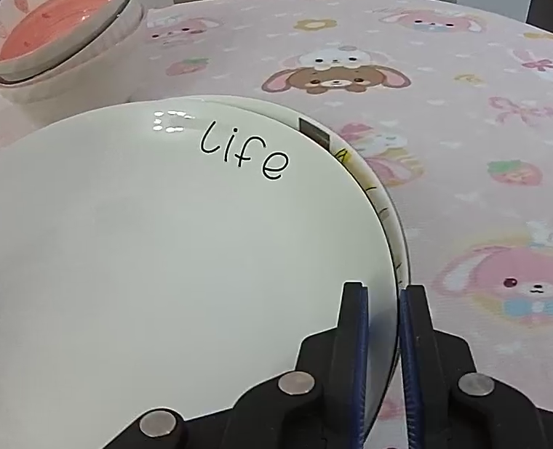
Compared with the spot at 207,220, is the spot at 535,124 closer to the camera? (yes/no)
no
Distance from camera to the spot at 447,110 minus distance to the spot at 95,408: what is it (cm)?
10.2
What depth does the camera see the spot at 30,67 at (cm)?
22.1
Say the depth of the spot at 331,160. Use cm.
17.1
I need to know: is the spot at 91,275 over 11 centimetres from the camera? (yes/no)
yes
